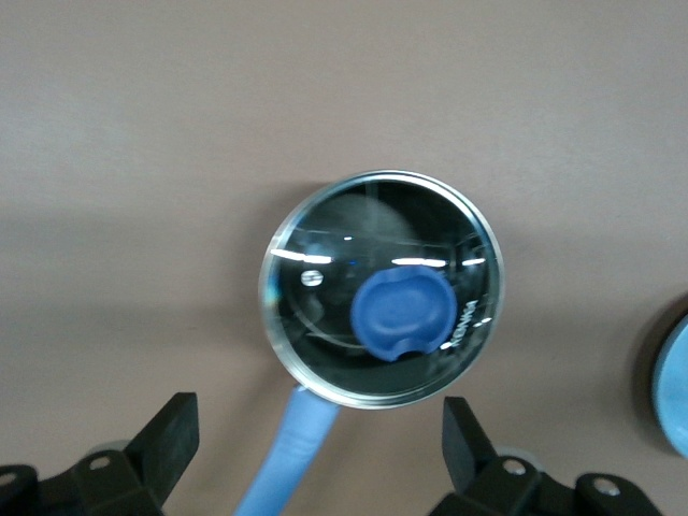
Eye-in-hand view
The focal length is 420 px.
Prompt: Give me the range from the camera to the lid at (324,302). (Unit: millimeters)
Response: About 306 mm

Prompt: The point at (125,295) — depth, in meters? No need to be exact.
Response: About 0.35 m

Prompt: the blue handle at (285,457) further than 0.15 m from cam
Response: Yes

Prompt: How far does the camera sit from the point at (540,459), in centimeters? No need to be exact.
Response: About 43 cm

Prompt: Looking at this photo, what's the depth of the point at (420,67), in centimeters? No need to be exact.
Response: About 35 cm

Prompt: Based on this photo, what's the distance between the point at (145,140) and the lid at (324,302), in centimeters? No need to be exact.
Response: About 20 cm

